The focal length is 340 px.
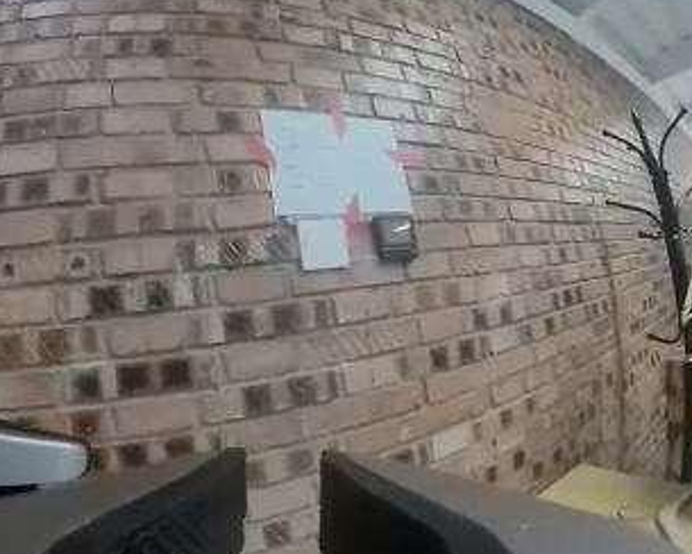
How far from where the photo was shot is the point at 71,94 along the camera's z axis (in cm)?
43.3

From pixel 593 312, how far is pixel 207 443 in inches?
44.91

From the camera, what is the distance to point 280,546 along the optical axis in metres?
0.479

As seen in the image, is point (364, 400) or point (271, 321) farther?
point (364, 400)

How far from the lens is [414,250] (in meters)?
0.680

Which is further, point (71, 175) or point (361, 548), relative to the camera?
point (71, 175)

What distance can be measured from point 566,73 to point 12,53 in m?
1.846

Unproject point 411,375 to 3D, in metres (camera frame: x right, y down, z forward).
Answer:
(0.128, 0.187, 0.644)

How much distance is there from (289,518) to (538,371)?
68.9 centimetres

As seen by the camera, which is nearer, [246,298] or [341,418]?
[246,298]

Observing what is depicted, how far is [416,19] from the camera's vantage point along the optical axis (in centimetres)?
86.0

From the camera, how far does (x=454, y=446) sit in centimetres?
67.0

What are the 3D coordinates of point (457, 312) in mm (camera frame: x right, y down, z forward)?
(235, 73, 719)

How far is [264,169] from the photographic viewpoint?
1.880 feet

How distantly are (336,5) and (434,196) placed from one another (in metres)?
0.537

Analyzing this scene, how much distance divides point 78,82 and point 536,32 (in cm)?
166.7

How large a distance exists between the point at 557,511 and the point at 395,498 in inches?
1.47

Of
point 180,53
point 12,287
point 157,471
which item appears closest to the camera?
point 157,471

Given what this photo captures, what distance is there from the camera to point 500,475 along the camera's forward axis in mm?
722

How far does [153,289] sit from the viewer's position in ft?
1.506

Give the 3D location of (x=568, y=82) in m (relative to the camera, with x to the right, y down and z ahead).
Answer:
(0.959, -0.803, 1.254)

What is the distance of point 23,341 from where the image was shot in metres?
0.356

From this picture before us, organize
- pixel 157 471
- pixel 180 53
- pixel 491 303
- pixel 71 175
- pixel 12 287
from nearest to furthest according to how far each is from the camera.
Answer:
pixel 157 471
pixel 12 287
pixel 71 175
pixel 180 53
pixel 491 303
